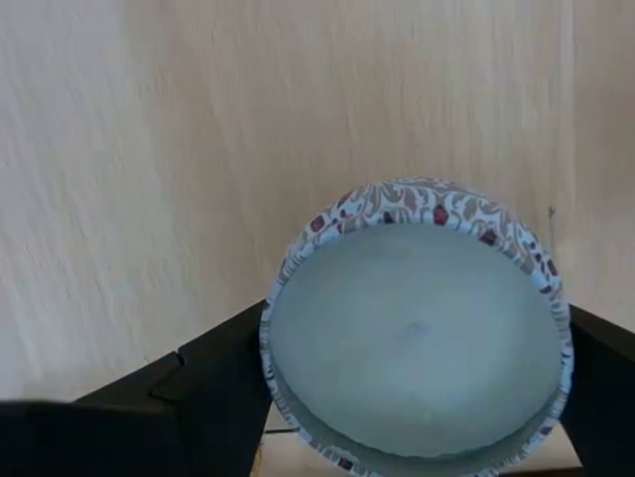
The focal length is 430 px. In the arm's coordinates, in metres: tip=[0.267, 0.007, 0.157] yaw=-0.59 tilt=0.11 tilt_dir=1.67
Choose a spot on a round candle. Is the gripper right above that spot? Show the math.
Round candle: at (418, 342)
Spot straight below the gripper: (404, 313)
Error right in the picture ~ 0.003 m
Error up in the picture ~ 0.001 m
Picture right, in the arm's axes = (cos(yaw), sin(yaw)) = (cos(-0.59), sin(-0.59)) = (0.831, -0.556)
Picture up, in the arm's axes = (-sin(yaw), cos(yaw)) = (0.556, 0.831)
Move = error right * picture right + error up * picture up = 0.003 * (0.831, -0.556) + 0.001 * (0.556, 0.831) = (0.003, -0.001) m
New position = tip + move = (0.267, 0.007) + (0.003, -0.001) = (0.270, 0.006) m
Length of the move = sqrt(0.003**2 + (-0.001)**2) = 0.003 m
Lined up (within 0.02 m)? 0.003 < 0.02, so yes
